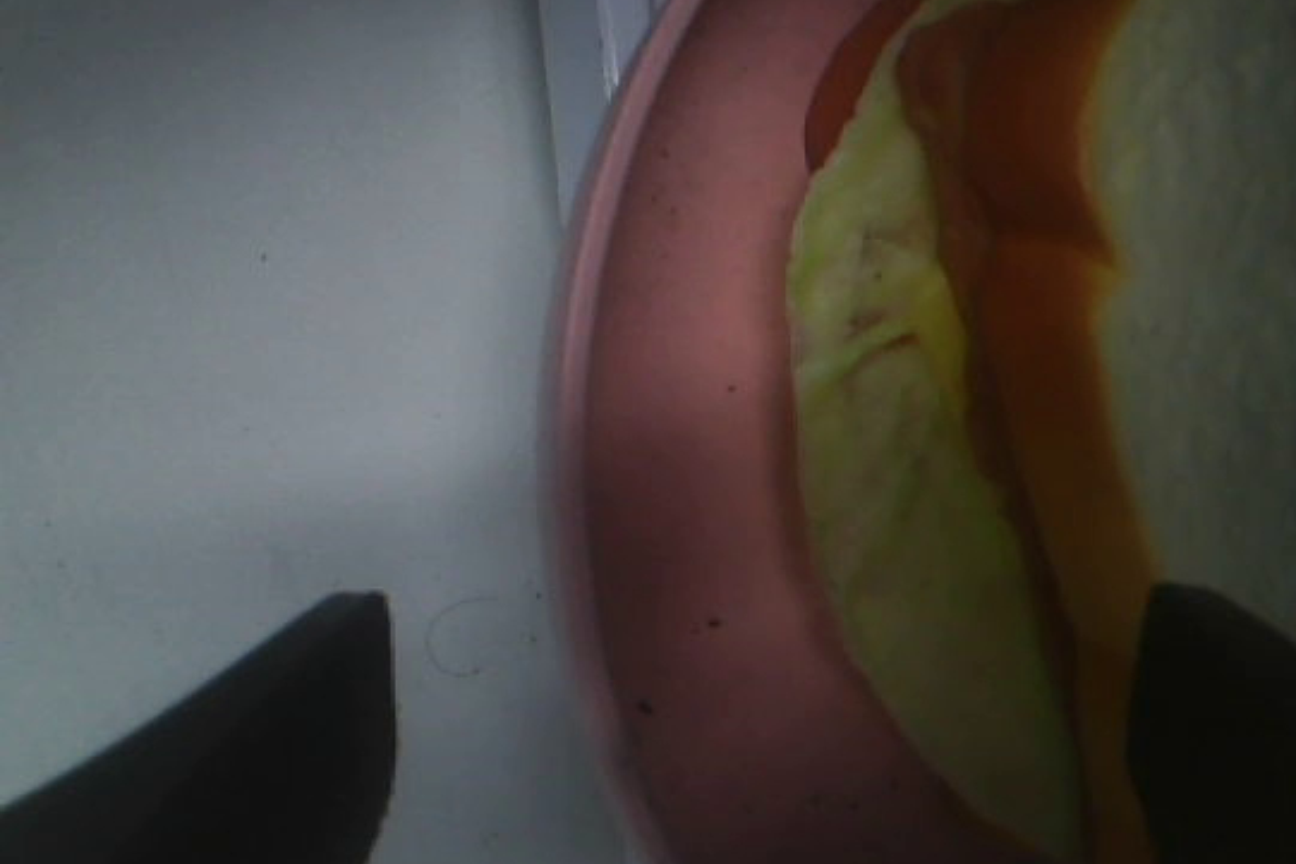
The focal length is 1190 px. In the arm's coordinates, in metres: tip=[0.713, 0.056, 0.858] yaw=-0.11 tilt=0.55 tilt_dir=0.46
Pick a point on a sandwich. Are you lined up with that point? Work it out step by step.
Sandwich: at (1246, 269)
Spot straight below the gripper: (600, 569)
Offset right in the image ≈ 0.077 m
Offset up in the image ≈ 0.042 m
Image right, in the arm's axes = (cos(yaw), sin(yaw)) = (cos(-0.11), sin(-0.11)) = (0.994, -0.110)
Image up, in the arm's axes = (-sin(yaw), cos(yaw)) = (0.110, 0.994)
Move = offset right · image right + offset up · image up = 0.077 · (0.994, -0.110) + 0.042 · (0.110, 0.994) = (0.081, 0.033) m
Target = tip + move = (0.713, 0.056) + (0.081, 0.033) = (0.794, 0.089) m
Distance to move = √(0.081² + 0.033²) = 0.087 m
Lined up (within 0.02 m)? 0.087 ≥ 0.02, so no
